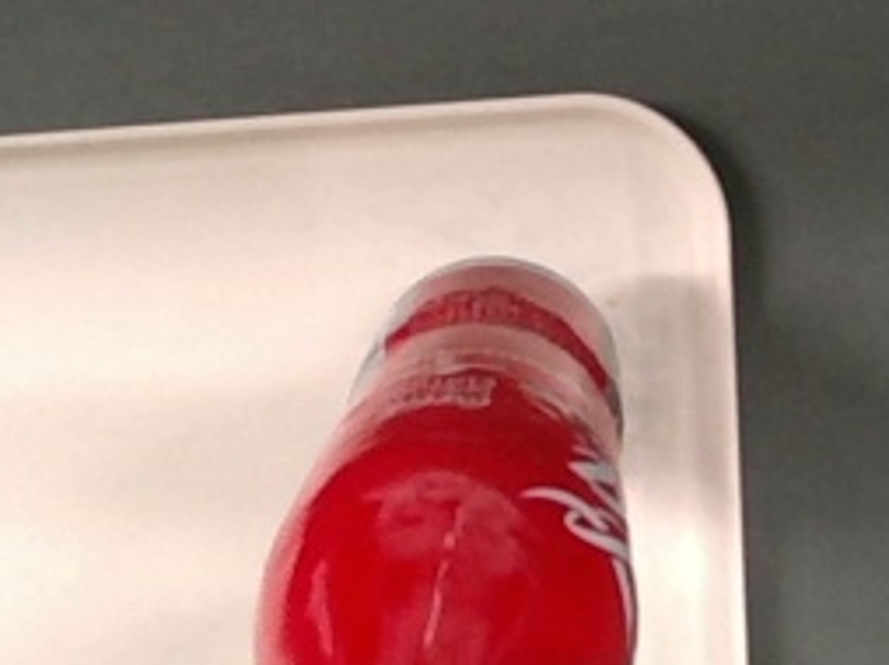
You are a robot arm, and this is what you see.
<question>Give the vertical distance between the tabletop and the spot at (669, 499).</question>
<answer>0.0 inches</answer>
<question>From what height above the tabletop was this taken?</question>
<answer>13.3 inches</answer>
